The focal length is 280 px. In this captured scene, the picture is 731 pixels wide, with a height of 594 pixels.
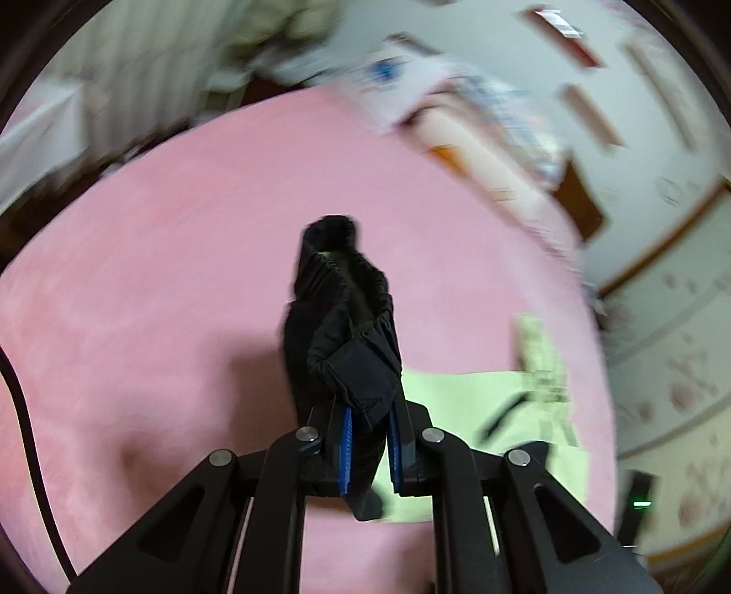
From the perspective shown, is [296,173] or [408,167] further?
[408,167]

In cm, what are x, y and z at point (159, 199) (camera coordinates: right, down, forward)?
(-29.2, -15.6, 30.0)

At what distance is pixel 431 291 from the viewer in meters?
0.49

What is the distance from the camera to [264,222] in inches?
14.95

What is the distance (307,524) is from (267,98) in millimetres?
1631

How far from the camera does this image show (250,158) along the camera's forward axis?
43.9cm

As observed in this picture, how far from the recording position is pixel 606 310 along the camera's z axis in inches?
66.26

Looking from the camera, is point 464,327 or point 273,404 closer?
point 273,404

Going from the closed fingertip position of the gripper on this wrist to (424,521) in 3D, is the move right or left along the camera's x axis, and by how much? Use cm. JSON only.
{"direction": "right", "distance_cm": 7.1}

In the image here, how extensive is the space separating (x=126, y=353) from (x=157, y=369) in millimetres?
40

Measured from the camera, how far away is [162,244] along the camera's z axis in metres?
0.28

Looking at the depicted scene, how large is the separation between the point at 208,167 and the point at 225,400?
14.97 inches

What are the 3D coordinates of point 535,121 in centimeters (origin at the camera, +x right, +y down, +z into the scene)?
(69.3, -76.1, 79.0)

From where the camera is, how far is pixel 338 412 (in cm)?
8.7

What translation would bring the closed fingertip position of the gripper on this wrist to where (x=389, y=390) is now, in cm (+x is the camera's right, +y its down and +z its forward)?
(0.9, -0.7, -3.6)

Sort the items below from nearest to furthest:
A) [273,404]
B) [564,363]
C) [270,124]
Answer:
[273,404], [270,124], [564,363]

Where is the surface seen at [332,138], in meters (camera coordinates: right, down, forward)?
(-0.084, -0.445, 0.633)

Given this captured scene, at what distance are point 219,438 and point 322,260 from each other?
0.20m

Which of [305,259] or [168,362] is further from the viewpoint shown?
[168,362]

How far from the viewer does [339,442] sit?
0.241ft

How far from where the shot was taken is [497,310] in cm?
59.3

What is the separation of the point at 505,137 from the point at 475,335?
2.782 feet

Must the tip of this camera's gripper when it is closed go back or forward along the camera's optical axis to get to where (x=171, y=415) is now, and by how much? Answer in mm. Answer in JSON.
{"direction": "forward", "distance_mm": 72}

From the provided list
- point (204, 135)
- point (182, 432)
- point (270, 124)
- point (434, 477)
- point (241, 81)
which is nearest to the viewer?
point (434, 477)

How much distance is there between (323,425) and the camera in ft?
0.27

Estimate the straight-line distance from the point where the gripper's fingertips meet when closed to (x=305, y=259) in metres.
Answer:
0.07

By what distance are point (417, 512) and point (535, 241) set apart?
4.388 ft
